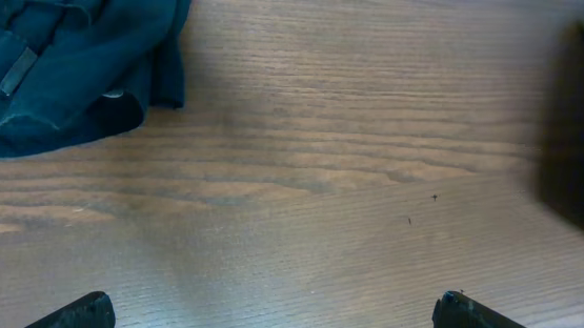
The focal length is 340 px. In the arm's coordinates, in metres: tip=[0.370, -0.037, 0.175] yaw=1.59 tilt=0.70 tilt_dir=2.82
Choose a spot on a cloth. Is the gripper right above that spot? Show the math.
Cloth: at (57, 67)
Spot straight below the gripper: (212, 275)
Error right in the picture ≈ -0.100 m
Error up in the picture ≈ 0.119 m
Picture right, in the arm's axes = (cos(yaw), sin(yaw)) = (cos(1.59), sin(1.59)) = (-0.019, 1.000)
Picture up, in the arm's axes = (-sin(yaw), cos(yaw)) = (-1.000, -0.019)
Move = error right · picture right + error up · picture up = -0.100 · (-0.019, 1.000) + 0.119 · (-1.000, -0.019) = (-0.117, -0.102) m
Goal = tip + move = (0.370, -0.037) + (-0.117, -0.102) = (0.253, -0.139) m
Length of the move = √((-0.117)² + (-0.102)²) = 0.155 m
Lined up (within 0.02 m)? 0.155 ≥ 0.02, so no
